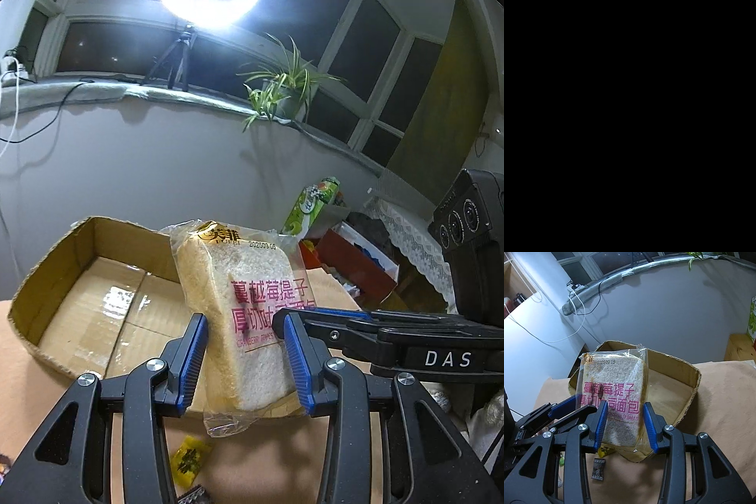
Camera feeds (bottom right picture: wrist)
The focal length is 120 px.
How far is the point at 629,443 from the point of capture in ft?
0.345

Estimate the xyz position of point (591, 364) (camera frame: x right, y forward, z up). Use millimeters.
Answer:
(-45, 134, 16)

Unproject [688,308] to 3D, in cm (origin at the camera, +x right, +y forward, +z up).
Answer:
(28.9, 45.8, 33.2)

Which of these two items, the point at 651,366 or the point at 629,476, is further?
the point at 651,366

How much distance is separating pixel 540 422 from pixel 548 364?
0.543 metres

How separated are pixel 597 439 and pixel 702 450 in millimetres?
67

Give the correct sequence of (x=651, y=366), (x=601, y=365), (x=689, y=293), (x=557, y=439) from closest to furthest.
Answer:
(x=557, y=439)
(x=601, y=365)
(x=651, y=366)
(x=689, y=293)

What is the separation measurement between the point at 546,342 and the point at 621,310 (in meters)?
0.446

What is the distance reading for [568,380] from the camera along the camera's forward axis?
15.81 inches

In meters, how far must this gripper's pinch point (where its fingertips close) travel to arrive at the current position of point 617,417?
0.017

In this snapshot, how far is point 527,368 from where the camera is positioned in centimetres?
41.7

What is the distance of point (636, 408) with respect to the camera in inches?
4.42

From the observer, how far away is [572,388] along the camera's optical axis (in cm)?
28.5

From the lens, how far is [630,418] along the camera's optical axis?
113mm

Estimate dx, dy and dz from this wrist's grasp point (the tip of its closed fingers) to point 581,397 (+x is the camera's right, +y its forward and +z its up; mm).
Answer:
(-52, 3, 9)

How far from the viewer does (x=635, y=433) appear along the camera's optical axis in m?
0.108

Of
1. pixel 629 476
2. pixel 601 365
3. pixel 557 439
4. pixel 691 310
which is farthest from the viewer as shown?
pixel 691 310

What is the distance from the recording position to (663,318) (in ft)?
1.780

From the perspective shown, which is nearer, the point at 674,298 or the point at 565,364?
the point at 674,298

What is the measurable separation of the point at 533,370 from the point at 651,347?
0.701m

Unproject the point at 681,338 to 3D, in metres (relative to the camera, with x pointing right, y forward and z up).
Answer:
(0.303, 0.619, 0.228)

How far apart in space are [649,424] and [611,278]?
1.917 ft

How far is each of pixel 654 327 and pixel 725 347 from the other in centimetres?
49.9

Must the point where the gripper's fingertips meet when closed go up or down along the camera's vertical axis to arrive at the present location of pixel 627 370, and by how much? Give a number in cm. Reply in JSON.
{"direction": "up", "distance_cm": 4.0}

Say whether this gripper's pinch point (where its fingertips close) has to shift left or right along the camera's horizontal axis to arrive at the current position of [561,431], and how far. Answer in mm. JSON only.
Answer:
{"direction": "left", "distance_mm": 57}

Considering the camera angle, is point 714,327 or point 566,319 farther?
point 566,319

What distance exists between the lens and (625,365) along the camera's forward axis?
120 millimetres
